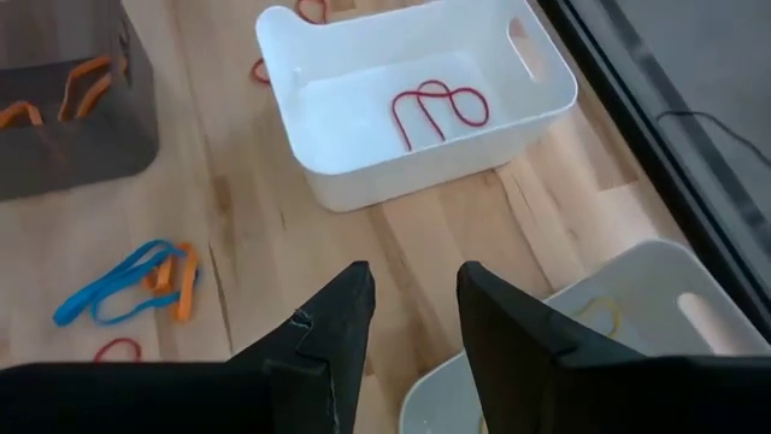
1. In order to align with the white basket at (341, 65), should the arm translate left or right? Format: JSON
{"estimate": "left"}
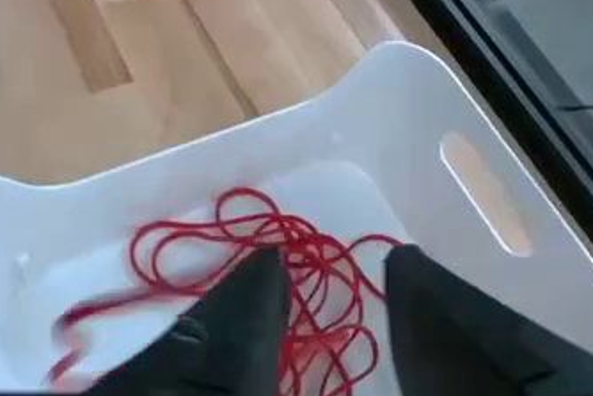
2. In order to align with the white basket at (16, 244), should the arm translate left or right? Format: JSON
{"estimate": "left"}
